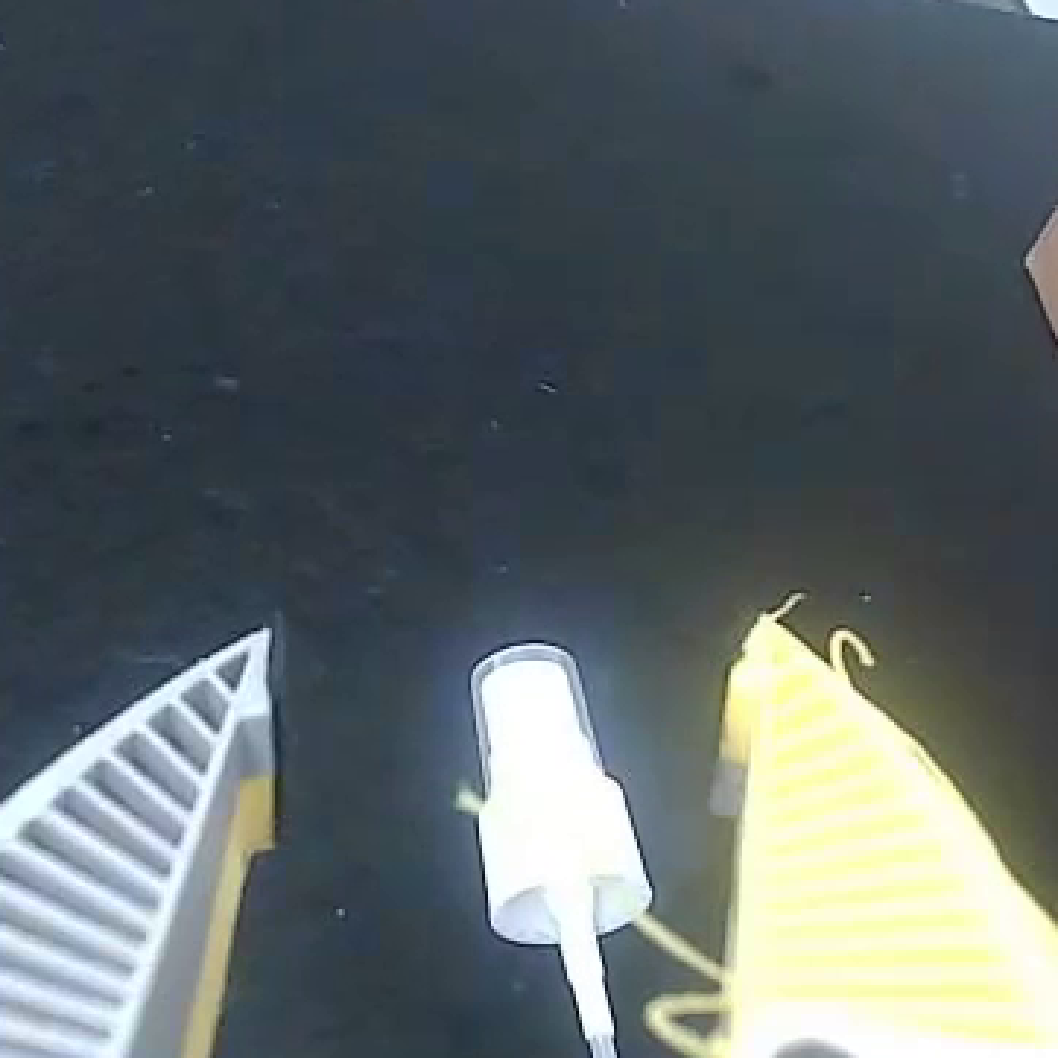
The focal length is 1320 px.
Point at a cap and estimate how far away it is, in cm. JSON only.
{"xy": [553, 816], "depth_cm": 19.1}
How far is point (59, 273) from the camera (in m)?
0.279
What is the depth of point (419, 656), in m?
0.232
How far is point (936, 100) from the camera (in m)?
0.402
